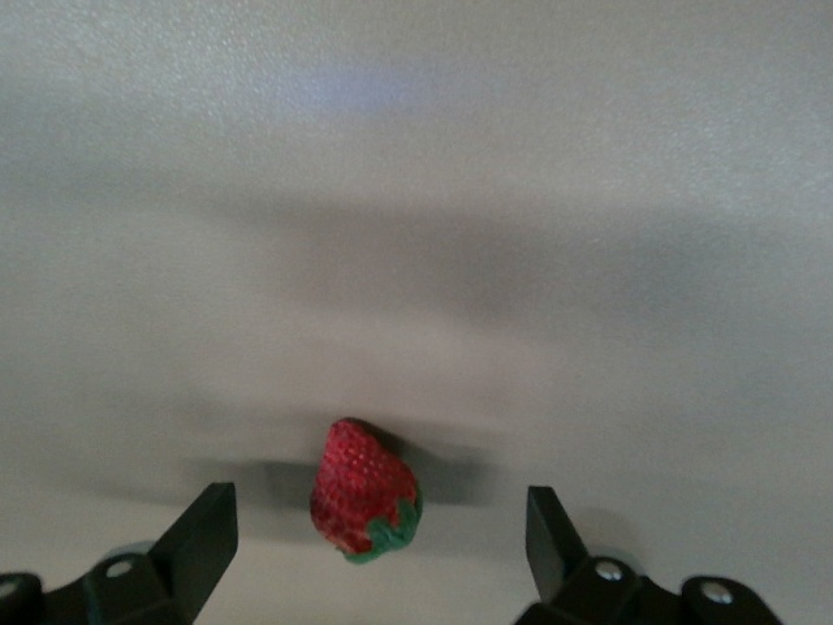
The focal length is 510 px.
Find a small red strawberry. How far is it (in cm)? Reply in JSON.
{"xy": [366, 501], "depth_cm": 13.7}
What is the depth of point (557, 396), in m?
0.15
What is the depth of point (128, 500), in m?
0.16
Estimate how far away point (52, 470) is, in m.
0.15
